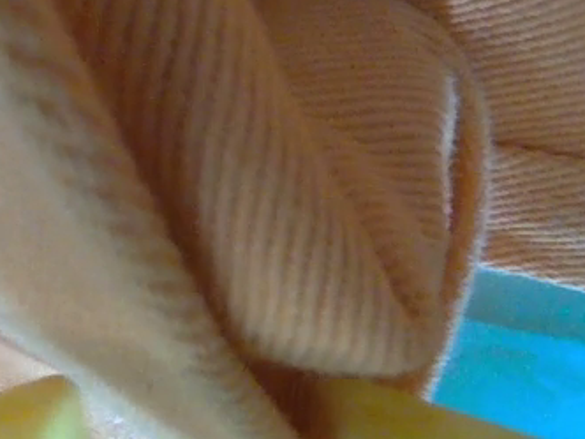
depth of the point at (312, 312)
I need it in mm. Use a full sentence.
The point at (312, 312) appears at a camera distance of 76 millimeters.
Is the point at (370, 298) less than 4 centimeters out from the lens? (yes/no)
no
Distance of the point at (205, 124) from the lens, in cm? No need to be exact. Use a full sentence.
Looking through the camera, the point at (205, 124) is about 7 centimeters away.
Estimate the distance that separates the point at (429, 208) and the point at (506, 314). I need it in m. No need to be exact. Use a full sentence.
The distance of the point at (429, 208) from the point at (506, 314) is about 0.03 meters.
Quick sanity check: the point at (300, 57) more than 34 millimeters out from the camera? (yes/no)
yes
